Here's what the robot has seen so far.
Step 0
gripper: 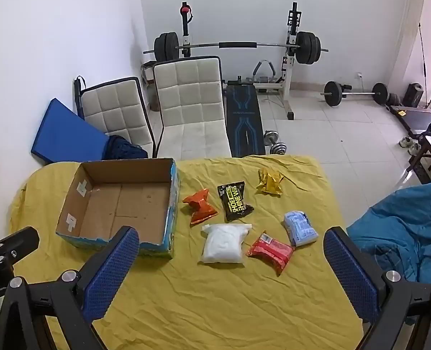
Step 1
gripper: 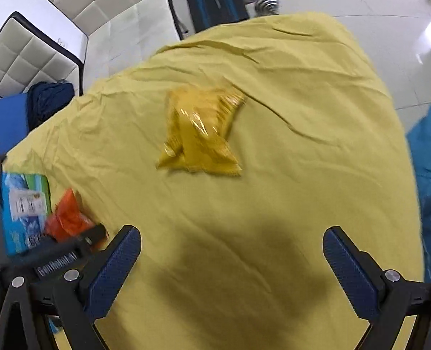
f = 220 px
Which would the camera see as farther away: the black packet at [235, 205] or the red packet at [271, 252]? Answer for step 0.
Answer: The black packet
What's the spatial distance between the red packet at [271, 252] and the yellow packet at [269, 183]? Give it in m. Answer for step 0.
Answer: ~0.219 metres
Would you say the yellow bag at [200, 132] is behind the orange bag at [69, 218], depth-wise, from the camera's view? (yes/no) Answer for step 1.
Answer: No
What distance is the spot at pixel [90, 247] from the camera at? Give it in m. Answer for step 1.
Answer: ~0.192 metres
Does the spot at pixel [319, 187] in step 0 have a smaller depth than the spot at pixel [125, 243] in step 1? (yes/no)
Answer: No
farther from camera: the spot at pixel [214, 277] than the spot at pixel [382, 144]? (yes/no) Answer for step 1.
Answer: Yes
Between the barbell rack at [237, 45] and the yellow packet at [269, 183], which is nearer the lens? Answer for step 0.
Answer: The yellow packet
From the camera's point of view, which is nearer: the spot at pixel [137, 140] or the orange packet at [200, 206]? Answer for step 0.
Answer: The orange packet at [200, 206]
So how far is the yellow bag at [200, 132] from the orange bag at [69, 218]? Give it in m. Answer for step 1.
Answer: ~0.209 metres
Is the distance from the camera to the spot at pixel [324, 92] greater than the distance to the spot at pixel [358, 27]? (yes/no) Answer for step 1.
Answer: No
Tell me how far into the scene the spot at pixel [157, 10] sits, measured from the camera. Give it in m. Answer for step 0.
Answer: ~1.731 metres
